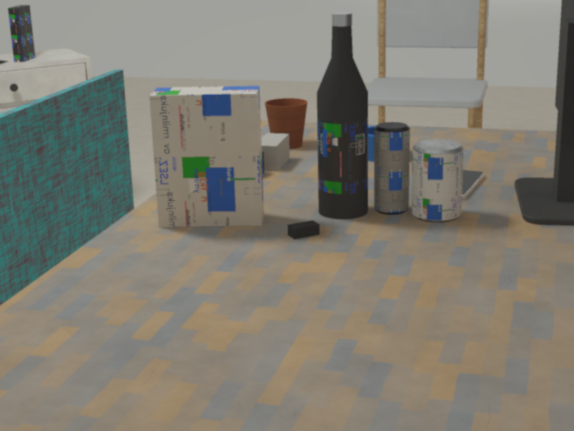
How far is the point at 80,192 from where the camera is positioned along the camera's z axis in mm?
1997

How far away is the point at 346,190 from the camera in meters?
1.415

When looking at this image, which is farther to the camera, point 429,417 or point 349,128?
point 349,128

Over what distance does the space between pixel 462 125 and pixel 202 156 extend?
146.46 inches

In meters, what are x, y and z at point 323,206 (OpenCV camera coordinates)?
(0.056, -0.014, 1.439)

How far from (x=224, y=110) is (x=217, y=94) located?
0.024 metres

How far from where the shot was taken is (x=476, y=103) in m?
3.278

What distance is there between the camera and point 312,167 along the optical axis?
171.1 cm

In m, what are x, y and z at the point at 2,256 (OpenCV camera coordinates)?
(-0.518, 0.075, 1.727)

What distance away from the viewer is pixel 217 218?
1408 millimetres

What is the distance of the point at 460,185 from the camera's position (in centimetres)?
140.3

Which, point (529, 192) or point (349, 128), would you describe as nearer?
point (349, 128)

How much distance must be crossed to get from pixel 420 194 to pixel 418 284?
0.250 metres

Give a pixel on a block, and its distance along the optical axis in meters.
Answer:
(303, 229), 1.352 meters

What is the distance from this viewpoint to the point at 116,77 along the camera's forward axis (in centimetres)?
213.0

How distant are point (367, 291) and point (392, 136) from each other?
12.65 inches

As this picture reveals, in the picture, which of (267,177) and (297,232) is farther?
(267,177)

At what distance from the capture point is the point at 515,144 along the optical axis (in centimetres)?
183.7
